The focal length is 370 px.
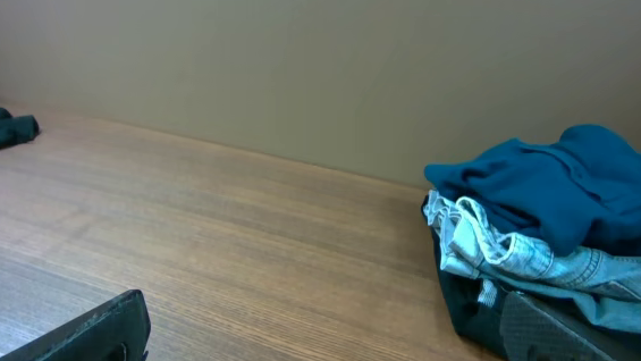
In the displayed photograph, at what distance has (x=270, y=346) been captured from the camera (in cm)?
31.2

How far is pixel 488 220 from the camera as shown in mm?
384

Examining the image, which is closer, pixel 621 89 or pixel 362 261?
pixel 362 261

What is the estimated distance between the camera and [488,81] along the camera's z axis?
0.515 metres

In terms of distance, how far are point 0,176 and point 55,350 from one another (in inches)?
23.91

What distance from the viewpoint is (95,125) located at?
0.735m

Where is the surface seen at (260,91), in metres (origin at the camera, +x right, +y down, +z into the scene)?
(-0.103, -0.153, 0.634)

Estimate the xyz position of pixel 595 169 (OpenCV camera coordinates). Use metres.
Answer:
(0.278, -0.011, 0.359)

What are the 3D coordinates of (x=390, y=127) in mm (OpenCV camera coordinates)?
(114, -85, 591)

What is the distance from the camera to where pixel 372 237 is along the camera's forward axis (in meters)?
0.474

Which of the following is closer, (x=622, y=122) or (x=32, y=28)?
(x=622, y=122)

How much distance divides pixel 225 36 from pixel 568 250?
563 millimetres

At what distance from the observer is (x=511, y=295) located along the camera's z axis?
0.092m

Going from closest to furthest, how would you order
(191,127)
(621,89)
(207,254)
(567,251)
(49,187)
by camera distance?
(567,251), (207,254), (621,89), (49,187), (191,127)

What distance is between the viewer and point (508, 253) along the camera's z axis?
1.041 ft

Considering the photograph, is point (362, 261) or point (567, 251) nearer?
point (567, 251)

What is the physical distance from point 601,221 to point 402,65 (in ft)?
1.101

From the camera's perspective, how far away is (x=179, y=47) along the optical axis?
644 millimetres

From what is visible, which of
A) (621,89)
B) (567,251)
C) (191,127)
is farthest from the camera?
(191,127)

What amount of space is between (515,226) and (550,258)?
1.93 inches

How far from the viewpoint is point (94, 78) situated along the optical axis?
73.3 centimetres

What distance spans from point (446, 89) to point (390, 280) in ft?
0.988

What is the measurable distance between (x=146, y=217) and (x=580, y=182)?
0.481 meters
